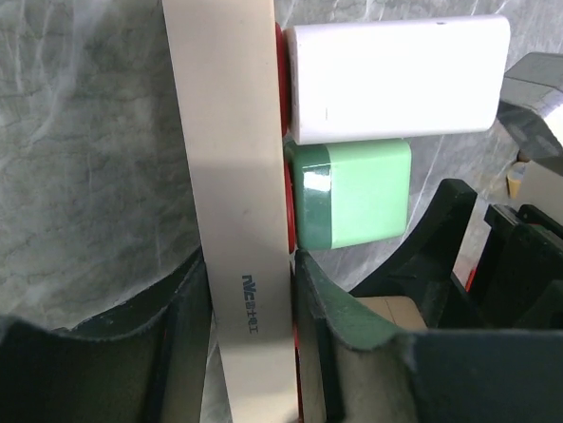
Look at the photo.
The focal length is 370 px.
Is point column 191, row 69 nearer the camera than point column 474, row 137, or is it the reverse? Should be point column 191, row 69.
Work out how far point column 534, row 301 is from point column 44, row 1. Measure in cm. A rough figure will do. About 19 cm apart.
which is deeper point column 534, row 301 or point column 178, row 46 Point column 534, row 301.
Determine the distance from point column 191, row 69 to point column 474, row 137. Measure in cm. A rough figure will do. They're about 31 cm apart.
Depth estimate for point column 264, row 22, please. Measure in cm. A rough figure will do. Point column 264, row 22 sits about 10 cm away.
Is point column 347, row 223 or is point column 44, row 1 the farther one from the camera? Point column 347, row 223 is farther.
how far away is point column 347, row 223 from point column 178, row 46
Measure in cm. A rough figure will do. Approximately 8 cm.
